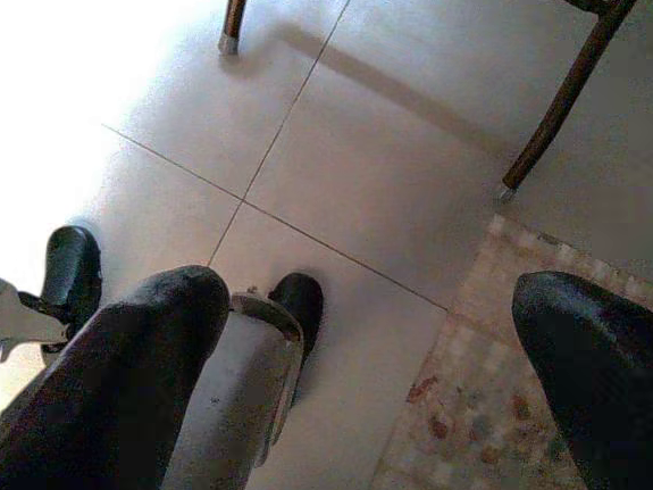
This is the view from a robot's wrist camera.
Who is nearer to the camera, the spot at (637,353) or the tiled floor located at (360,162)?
The spot at (637,353)

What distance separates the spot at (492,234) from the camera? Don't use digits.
Sixty-one centimetres

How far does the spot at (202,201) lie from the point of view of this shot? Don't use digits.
Sixty-two centimetres

